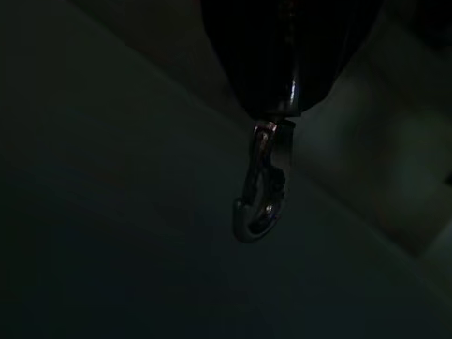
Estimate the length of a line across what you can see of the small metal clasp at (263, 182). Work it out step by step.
Actual size ≈ 3.3 cm
Edge pixels: (248, 242), (280, 121)
Size in pixels = √((280 − 248)² + (242 − 121)²) = 125 px
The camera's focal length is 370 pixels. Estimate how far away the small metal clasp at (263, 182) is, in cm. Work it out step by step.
Depth = focal length × actual size / size in pixels = 370 × 3.3 / 125 = 9.8 cm
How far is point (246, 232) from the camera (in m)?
0.10
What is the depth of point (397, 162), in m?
0.86
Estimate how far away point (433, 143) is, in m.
0.85
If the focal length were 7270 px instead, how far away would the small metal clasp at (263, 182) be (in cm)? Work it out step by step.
Depth = focal length × actual size / size in pixels = 7270 × 3.3 / 125 = 191.9 cm
